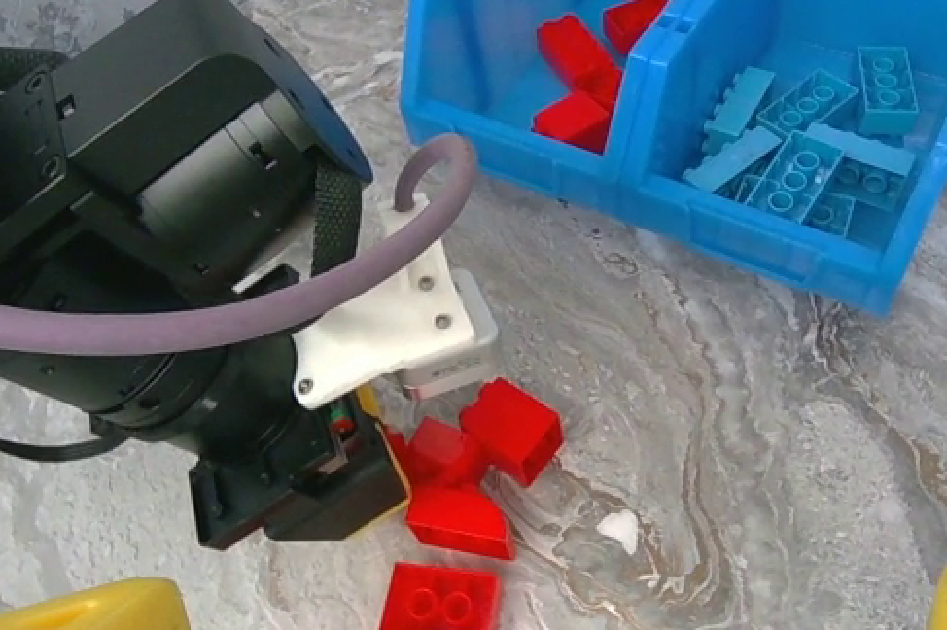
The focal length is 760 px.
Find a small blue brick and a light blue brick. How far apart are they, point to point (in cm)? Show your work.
Small blue brick: at (823, 96), depth ≈ 48.6 cm
Light blue brick: at (887, 86), depth ≈ 48.3 cm
Gap across the image ≈ 4.0 cm
Depth gap = 48.6 - 48.3 = 0.3 cm
Total distance = √(gap across the image² + depth gap²) = √(4.0² + 0.3²) = 4.0 cm
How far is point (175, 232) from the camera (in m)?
0.20
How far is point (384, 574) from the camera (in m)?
0.36
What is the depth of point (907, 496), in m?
0.36
